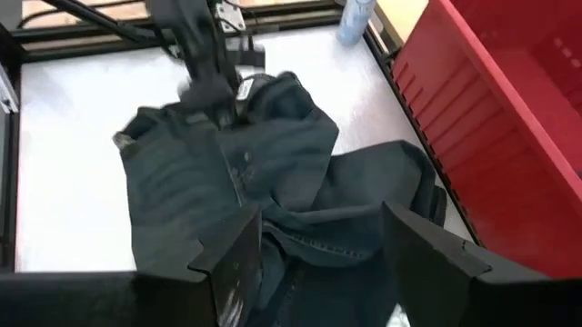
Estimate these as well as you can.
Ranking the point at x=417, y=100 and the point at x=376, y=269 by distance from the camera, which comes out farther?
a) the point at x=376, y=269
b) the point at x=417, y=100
b)
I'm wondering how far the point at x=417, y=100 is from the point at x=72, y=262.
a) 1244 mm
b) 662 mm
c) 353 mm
b)
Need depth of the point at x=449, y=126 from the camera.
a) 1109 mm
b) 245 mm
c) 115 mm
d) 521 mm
d)
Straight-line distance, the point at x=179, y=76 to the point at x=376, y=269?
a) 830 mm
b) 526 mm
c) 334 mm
b)
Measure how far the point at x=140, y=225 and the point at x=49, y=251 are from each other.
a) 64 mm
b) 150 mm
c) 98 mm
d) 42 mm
b)
